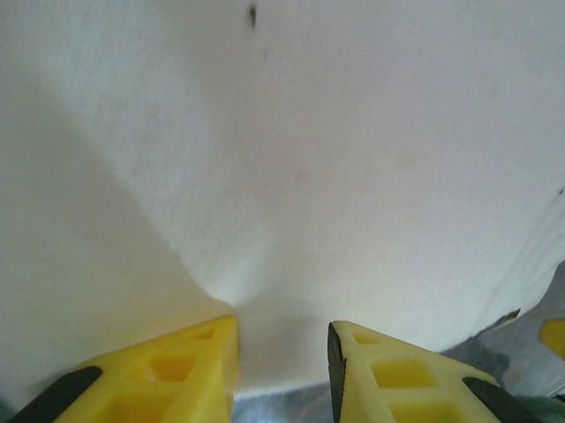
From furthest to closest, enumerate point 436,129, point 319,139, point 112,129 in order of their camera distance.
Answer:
1. point 436,129
2. point 319,139
3. point 112,129

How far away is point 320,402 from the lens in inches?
5.68

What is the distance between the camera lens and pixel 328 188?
93 mm

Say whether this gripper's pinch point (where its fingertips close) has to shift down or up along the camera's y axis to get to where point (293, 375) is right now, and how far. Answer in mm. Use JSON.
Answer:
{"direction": "down", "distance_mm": 22}

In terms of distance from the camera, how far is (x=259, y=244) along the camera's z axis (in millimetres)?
88

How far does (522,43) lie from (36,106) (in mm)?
136

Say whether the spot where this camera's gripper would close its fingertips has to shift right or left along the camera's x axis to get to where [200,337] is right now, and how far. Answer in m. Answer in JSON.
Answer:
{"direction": "left", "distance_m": 0.020}

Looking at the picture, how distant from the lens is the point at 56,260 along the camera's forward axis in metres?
0.065

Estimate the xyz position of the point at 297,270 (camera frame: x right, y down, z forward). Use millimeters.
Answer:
(6, 17, 99)

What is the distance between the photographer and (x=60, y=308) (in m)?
0.069

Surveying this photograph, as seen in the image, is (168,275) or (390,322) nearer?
(168,275)

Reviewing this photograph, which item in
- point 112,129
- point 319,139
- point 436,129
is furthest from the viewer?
point 436,129

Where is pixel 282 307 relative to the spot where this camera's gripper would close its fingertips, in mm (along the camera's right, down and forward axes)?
(0, -6, 9)

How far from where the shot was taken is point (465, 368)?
0.066 m

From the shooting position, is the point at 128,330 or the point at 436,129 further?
the point at 436,129

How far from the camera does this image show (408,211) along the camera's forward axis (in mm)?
117

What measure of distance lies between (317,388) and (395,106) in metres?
0.107

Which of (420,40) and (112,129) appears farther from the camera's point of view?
(420,40)

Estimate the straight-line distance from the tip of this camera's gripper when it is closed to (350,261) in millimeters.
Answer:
33

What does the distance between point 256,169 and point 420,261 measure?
86 millimetres

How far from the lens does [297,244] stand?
0.095m

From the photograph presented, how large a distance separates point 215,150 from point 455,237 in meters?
0.112

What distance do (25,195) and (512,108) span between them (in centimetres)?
14.8

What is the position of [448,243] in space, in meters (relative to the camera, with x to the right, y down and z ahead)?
(0.069, 0.013, 0.140)

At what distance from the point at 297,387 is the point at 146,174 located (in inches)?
3.78

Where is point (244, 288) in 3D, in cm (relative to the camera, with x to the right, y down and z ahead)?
(-0.9, 2.0, 9.1)

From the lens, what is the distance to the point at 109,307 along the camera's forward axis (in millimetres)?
74
